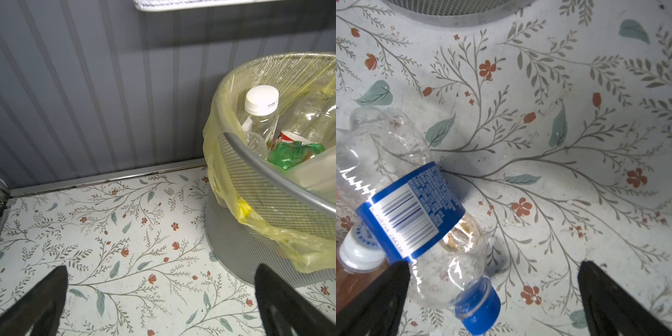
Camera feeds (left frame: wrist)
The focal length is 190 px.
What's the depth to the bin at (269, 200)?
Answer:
Depth: 16.3 centimeters.
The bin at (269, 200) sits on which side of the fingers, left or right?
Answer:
I'd say right.
